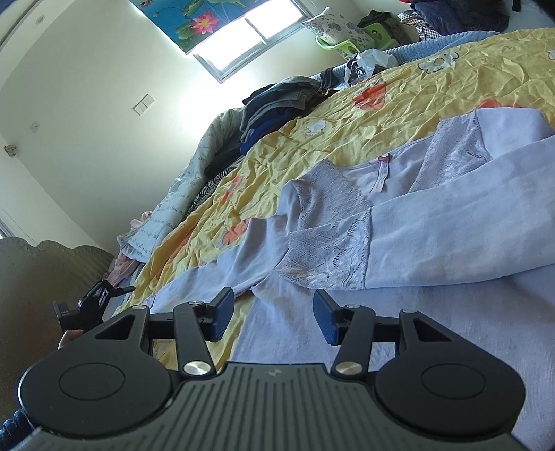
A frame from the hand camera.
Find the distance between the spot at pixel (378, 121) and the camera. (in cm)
37.7 cm.
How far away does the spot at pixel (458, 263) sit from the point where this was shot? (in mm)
Estimated at 143 mm.
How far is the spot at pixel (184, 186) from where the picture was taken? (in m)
The spot at pixel (184, 186) sits about 1.071 m away.
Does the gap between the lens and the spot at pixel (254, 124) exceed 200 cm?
No.
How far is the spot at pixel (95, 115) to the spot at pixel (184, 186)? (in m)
Just about 1.433 m.
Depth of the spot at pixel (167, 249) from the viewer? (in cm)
Somewhere near 67.1 cm.
